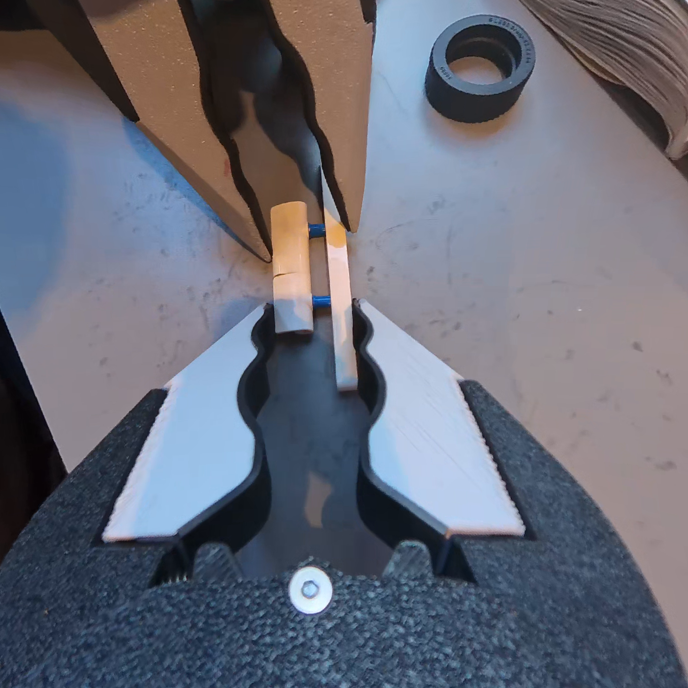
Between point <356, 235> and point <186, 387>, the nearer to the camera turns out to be point <186, 387>.
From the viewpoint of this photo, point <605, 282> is 6.2 inches away.
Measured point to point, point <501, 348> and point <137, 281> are 6.0 inches apart.
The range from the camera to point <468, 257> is 6.3 inches.
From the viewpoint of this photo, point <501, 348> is 6.0 inches away.
